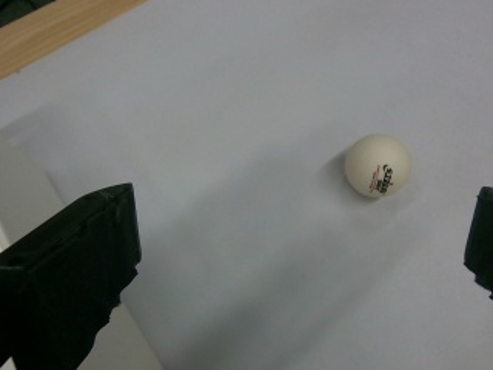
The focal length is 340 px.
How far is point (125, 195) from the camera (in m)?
0.082
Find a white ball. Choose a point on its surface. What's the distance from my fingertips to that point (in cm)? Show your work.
Where the fingertips would meet: pixel (299, 207), depth ≈ 11.4 cm
White ball: pixel (378, 164), depth ≈ 19.3 cm
Forward = object depth − fingertip depth = 19.3 − 11.4 = 7.9 cm
Right of the fingertips ≈ 5.2 cm
Down from the fingertips ≈ -2.0 cm
Straight-line distance = √(forward² + right² + down²) = √(7.9² + 5.2² + (-2.0)²) = 9.7 cm
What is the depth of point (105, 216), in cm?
7.5
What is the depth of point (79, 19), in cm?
31.9
